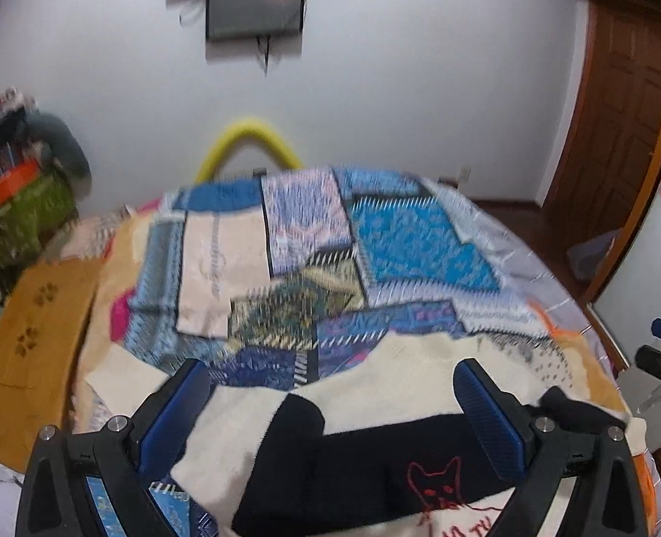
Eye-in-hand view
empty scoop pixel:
not in frame
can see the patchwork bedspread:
Y
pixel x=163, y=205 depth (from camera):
58.8 centimetres
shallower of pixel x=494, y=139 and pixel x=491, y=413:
pixel x=491, y=413
